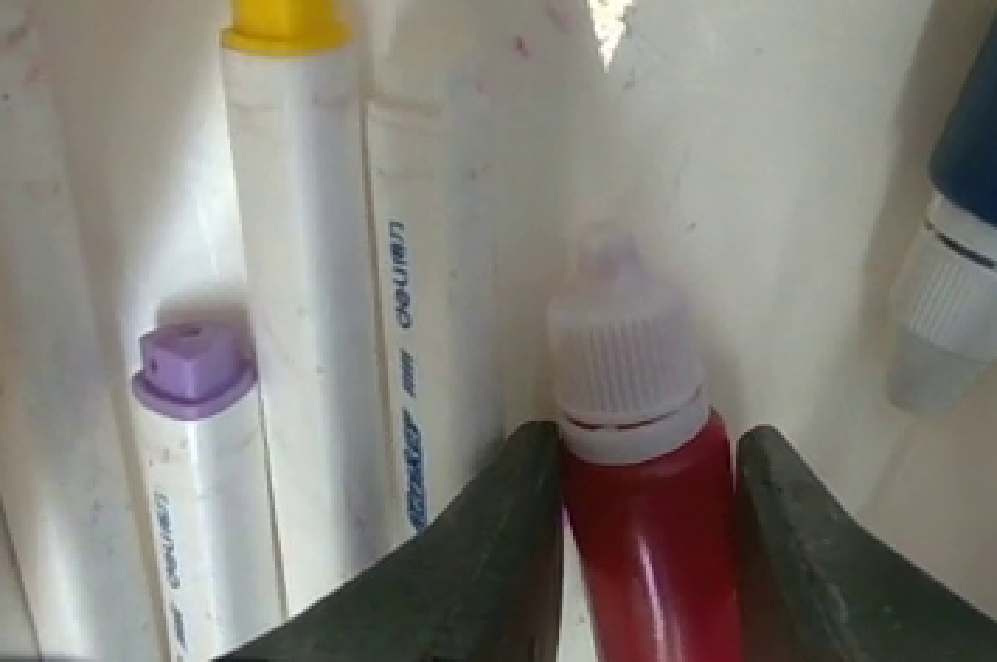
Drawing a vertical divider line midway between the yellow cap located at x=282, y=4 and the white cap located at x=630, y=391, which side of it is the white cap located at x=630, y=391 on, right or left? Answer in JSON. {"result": "right"}
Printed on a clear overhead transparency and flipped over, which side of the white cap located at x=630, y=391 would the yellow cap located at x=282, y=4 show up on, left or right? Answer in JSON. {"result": "right"}
